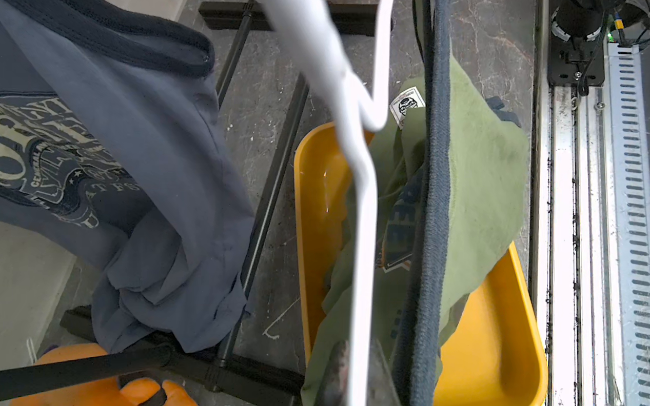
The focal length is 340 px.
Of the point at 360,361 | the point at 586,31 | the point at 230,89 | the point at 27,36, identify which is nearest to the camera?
the point at 360,361

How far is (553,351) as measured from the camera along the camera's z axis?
1.282ft

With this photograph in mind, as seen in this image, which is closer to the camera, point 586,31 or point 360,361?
point 360,361

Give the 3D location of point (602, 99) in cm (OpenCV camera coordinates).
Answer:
(39.1, -13.6, 43.8)

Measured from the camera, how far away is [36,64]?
213 millimetres

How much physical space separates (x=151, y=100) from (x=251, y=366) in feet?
1.114

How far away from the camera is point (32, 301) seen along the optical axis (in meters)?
0.624

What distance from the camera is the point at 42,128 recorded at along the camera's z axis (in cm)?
32.5

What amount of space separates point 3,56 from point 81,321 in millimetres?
419

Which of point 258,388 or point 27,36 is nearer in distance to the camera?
point 27,36

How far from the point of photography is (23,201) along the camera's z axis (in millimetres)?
394

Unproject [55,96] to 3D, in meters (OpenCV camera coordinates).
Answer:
(-0.205, -0.078, 0.279)

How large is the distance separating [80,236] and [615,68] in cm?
74.8

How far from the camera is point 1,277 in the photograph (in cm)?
58.2

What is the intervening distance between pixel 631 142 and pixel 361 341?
0.534m

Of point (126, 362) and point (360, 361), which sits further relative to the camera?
point (126, 362)

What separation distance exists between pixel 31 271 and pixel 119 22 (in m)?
0.549

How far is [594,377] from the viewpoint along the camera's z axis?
372mm

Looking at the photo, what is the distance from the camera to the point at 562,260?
409 millimetres

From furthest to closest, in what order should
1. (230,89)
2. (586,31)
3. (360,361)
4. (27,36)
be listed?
(230,89)
(586,31)
(27,36)
(360,361)

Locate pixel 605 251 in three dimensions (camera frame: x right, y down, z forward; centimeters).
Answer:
(34.2, 5.5, 39.5)

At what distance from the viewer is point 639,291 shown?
375 mm

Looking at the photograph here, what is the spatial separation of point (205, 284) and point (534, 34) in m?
0.599
